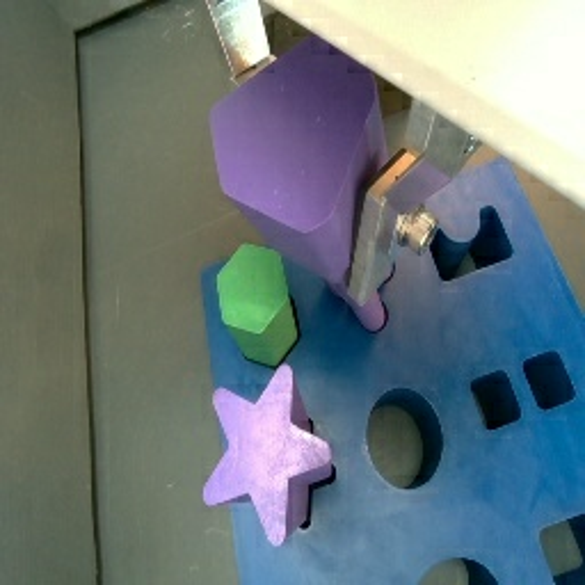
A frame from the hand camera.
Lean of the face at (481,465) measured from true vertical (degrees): 90
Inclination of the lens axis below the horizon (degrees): 66
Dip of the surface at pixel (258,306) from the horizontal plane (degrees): 0
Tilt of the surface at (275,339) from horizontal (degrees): 89
